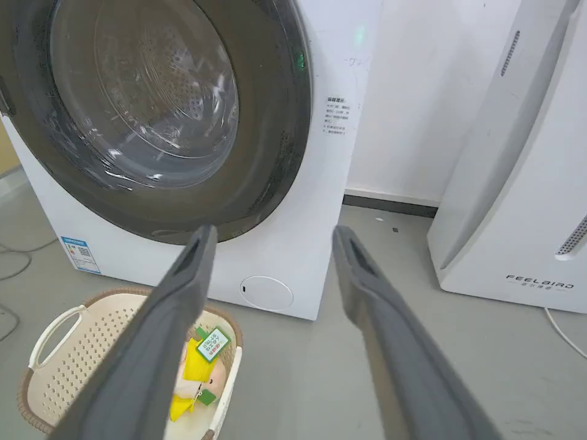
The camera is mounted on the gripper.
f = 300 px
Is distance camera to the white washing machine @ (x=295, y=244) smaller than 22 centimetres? no
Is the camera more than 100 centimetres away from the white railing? I can't see the white railing here.
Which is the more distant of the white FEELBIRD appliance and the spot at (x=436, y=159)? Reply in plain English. Of the white FEELBIRD appliance and the spot at (x=436, y=159), the more remote from the camera is the spot at (x=436, y=159).
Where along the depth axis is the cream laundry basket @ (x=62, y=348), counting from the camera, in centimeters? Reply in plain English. Looking through the camera, the cream laundry basket @ (x=62, y=348) is about 45.2 centimetres away.
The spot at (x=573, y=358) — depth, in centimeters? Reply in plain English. The range from the camera to the spot at (x=573, y=358) is 67.0 centimetres.
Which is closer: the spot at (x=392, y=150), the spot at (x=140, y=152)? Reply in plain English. Between the spot at (x=392, y=150) and the spot at (x=140, y=152), the lens is nearest to the spot at (x=140, y=152).
